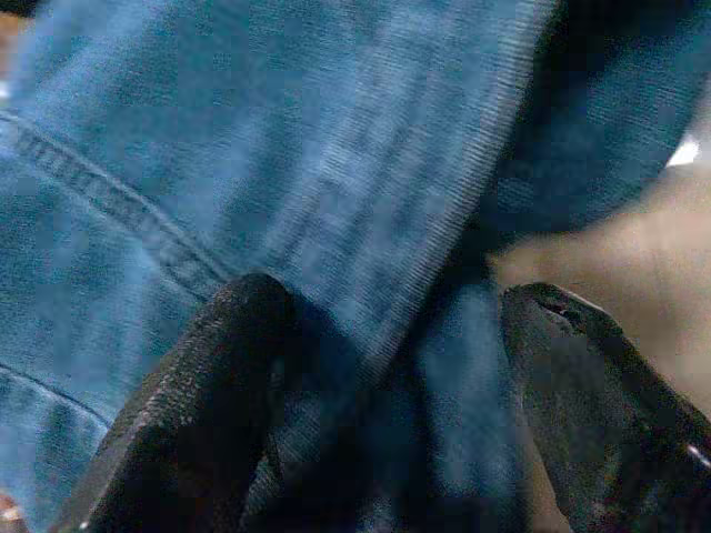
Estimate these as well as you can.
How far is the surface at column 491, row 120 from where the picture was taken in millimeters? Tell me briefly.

Estimated at 83 millimetres.

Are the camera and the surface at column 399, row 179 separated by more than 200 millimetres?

No.

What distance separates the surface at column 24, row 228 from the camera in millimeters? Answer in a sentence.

It's about 118 millimetres away.

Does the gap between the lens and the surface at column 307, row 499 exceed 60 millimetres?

Yes.

